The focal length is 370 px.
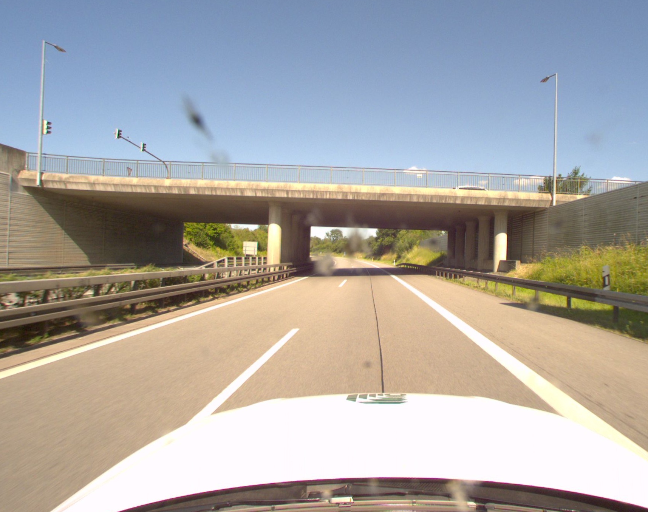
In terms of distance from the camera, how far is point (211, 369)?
547cm

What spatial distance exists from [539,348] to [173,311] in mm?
10363

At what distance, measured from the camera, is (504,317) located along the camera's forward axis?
8544 mm

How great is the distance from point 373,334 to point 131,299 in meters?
6.40

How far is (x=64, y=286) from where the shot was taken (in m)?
8.07

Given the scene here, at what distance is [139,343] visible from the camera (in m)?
7.51

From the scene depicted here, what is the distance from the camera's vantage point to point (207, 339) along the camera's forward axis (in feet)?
24.7

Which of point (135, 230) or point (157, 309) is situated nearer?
point (157, 309)

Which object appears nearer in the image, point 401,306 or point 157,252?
point 401,306

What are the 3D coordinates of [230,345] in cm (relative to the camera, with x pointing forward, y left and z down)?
(693, 163, 161)

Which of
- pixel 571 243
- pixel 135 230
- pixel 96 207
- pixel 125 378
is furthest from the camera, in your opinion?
pixel 135 230

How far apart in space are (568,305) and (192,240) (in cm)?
5354

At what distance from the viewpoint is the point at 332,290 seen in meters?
17.9

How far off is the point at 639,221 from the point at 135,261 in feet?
127

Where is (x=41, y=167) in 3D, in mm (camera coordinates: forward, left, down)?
(25616, 17446, -5498)

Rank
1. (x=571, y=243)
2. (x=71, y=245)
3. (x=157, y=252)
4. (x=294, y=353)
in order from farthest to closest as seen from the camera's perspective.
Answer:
(x=157, y=252) > (x=71, y=245) > (x=571, y=243) > (x=294, y=353)

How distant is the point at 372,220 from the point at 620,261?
23378 mm

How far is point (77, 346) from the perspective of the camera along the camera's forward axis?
7.42 m

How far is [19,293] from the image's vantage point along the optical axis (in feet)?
24.8

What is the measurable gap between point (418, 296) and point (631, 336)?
8020mm

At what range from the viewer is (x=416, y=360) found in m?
5.28

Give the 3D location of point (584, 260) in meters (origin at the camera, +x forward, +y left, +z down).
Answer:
(15.97, -12.46, 0.21)

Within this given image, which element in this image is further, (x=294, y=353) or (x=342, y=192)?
(x=342, y=192)
